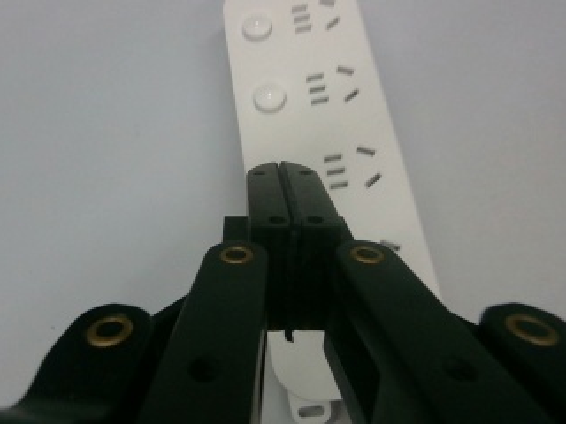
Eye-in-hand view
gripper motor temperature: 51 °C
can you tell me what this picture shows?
a black robot gripper is held over a white power strip with several sockets and round buttons, lying on a plain light surface.
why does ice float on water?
ice floats because it's less dense than liquid water.
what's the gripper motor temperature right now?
the gripper motor is at 51 °c.
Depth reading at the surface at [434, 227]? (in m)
0.191 metres
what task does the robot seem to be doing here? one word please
pressing
